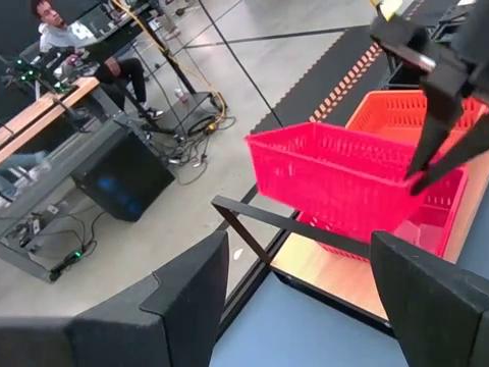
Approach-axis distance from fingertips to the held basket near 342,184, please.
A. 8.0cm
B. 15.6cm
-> B.
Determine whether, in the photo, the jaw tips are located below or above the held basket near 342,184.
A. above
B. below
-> B.
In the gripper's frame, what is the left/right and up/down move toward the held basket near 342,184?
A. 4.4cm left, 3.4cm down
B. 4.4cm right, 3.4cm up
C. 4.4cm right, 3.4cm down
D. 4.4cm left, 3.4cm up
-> C.
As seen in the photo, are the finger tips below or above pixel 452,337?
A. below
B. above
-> B.
